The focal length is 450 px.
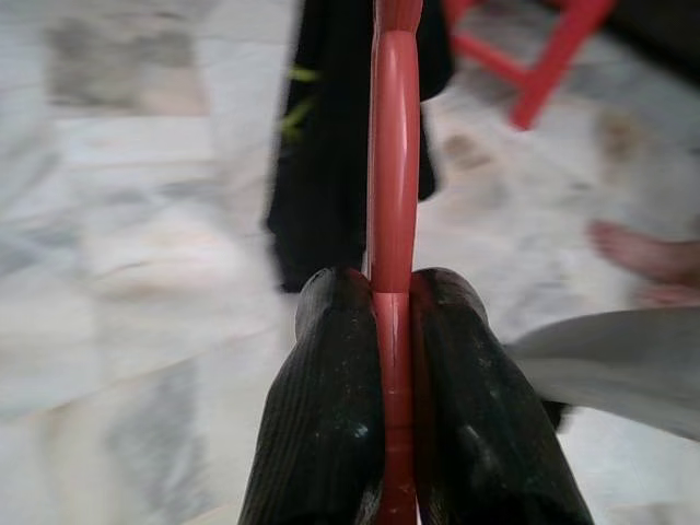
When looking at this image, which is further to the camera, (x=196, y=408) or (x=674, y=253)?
(x=674, y=253)

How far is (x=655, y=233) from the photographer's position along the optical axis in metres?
0.982

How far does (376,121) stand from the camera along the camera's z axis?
8.8 cm

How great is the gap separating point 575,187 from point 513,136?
0.181 meters

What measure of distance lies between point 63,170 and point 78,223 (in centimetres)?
11.4

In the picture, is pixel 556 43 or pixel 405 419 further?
pixel 556 43

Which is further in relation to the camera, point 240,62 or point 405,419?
point 240,62

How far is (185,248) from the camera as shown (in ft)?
2.656

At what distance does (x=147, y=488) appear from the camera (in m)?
0.660

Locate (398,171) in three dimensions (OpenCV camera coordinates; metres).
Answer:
(0.009, -0.019, 0.085)

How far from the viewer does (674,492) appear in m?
0.833

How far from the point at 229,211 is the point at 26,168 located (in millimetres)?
383

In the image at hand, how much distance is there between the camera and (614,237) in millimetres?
926

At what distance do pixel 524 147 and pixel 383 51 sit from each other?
1.017 meters

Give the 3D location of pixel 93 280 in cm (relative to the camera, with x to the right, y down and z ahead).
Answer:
(-46.1, 2.0, 77.3)

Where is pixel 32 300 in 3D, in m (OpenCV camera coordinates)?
(-0.554, 0.053, 0.752)

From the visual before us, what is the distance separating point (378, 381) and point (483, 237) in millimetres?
873

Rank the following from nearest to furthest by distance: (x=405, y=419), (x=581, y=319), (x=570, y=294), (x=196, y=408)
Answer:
(x=405, y=419)
(x=581, y=319)
(x=196, y=408)
(x=570, y=294)

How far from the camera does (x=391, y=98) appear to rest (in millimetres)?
86

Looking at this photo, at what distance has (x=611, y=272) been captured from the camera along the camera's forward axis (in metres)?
0.924

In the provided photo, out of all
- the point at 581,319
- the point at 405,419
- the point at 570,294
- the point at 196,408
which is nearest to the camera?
the point at 405,419

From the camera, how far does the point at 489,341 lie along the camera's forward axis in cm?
6.7

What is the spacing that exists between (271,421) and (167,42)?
42.51 inches
